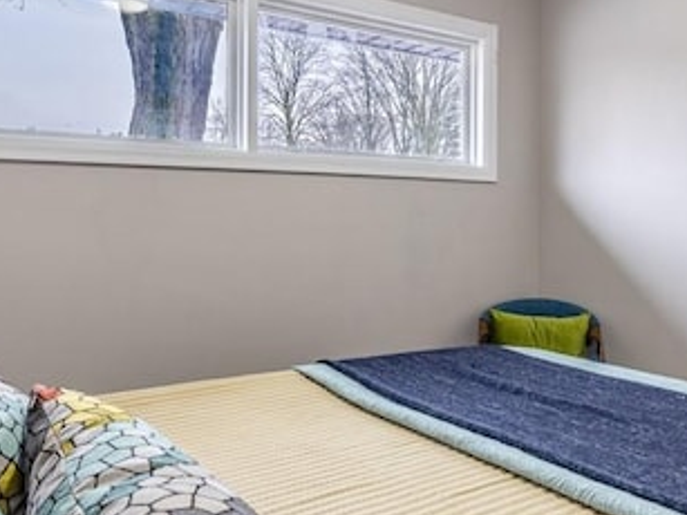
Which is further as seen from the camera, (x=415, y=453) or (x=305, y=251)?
(x=305, y=251)

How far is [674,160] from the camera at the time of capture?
2879 mm

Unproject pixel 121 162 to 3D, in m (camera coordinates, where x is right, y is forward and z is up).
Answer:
(-0.81, 2.61, 0.36)

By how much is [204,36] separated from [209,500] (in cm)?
248

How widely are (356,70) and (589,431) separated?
2.24 metres

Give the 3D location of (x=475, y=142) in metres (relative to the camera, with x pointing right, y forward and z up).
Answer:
(0.72, 3.48, 0.62)

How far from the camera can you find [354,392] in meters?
1.92

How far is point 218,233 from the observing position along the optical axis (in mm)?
2786

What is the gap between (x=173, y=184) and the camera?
2700 mm

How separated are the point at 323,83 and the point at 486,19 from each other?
1006 mm

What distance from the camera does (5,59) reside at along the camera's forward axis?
2.54m

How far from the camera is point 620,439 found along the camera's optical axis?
1.40 metres

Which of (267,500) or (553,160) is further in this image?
(553,160)

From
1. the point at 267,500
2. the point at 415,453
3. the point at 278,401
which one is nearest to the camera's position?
the point at 267,500

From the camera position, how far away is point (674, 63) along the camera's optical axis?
2.86m

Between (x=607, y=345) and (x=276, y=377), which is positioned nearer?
(x=276, y=377)

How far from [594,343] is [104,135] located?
7.90ft

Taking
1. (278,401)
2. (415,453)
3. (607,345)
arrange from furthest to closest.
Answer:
(607,345), (278,401), (415,453)

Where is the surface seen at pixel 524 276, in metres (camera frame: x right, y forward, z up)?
(1.02, 3.59, -0.11)

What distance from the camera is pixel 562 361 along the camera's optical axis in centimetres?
224

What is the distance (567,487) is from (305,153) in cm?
208

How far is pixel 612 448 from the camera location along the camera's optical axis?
134cm

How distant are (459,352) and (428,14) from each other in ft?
5.68
